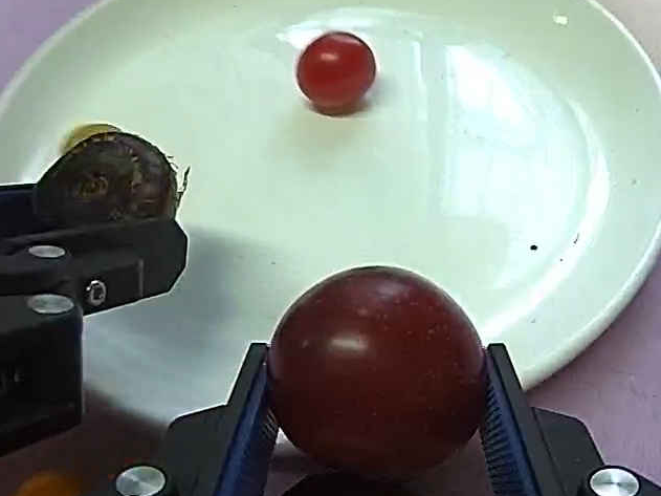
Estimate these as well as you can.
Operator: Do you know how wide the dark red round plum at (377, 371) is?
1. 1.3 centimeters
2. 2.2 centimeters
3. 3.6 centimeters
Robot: 3
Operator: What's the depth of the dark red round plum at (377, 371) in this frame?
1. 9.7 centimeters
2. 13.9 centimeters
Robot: 1
